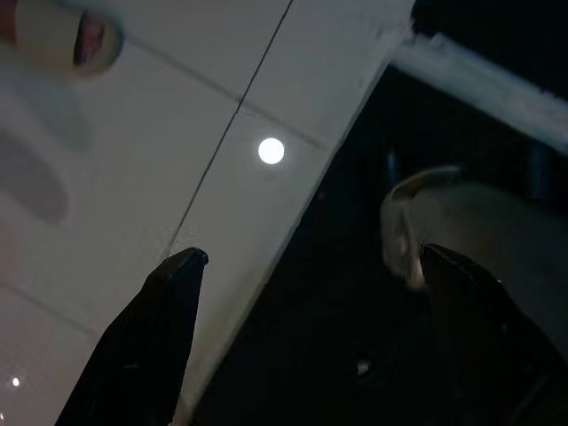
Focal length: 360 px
Depth-wise, the surface at (202,260) or the surface at (154,274): which comes first?
=> The surface at (154,274)
Depth-wise, the surface at (185,303) or the surface at (180,67): which comes first?
=> The surface at (185,303)
Depth-wise, the surface at (250,69) or the surface at (515,410): which comes first?
=> The surface at (515,410)
How far is the surface at (185,303) away from the surface at (180,67)?
=> 0.495 meters
